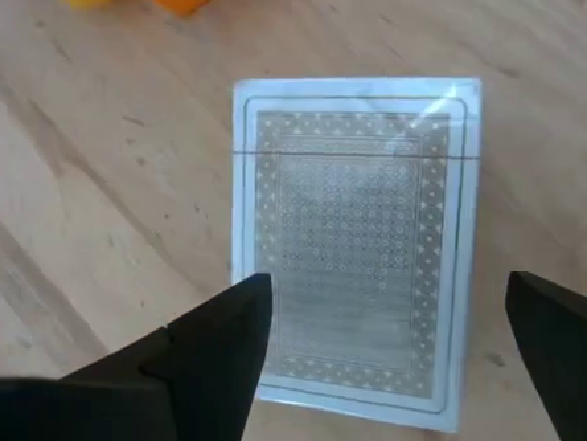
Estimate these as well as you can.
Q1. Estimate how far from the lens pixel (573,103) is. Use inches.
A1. Estimated at 4.1 inches.

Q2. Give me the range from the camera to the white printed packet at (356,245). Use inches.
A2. Its depth is about 4.5 inches.

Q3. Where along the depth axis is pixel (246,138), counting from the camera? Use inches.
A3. Maybe 4.8 inches.

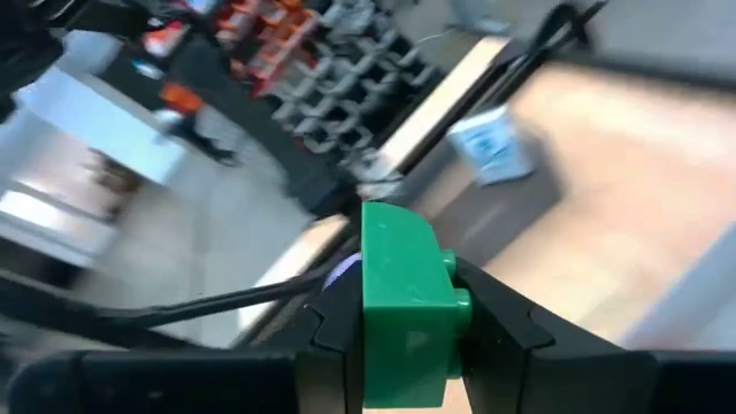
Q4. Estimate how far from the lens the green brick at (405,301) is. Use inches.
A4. Estimated at 3.0 inches.

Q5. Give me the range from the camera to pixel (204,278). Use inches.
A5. Its depth is about 127.8 inches.

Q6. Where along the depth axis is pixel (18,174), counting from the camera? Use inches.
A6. Maybe 177.1 inches.

